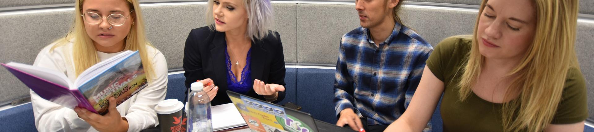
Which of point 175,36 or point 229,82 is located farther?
point 175,36

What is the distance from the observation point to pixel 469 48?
1.38 meters

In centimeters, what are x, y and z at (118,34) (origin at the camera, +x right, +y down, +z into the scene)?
(-72, -13, 164)

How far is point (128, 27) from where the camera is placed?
1.68m

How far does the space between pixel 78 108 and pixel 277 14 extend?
5.12ft

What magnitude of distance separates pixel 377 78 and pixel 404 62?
143 millimetres

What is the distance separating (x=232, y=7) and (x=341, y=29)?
858 mm

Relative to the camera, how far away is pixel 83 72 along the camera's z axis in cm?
106

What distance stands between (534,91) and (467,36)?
1.09 feet

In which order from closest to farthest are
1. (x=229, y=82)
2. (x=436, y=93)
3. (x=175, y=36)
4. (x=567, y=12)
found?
(x=567, y=12) < (x=436, y=93) < (x=229, y=82) < (x=175, y=36)

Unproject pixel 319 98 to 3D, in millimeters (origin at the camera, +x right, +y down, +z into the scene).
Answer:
(147, 210, 2633)

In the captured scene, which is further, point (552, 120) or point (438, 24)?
point (438, 24)

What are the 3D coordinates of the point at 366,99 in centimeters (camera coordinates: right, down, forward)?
(33, 16, 195)

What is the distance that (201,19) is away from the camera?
2506mm

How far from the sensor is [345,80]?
2.01 meters

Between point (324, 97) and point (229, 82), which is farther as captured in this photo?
point (324, 97)

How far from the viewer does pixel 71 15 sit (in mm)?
2035

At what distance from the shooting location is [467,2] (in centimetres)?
221

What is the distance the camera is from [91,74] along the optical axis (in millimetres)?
1060

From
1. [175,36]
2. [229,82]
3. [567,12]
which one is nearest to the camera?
[567,12]

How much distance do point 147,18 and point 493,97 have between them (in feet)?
6.06

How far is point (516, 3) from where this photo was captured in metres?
1.09

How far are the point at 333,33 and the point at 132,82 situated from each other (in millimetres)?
1604
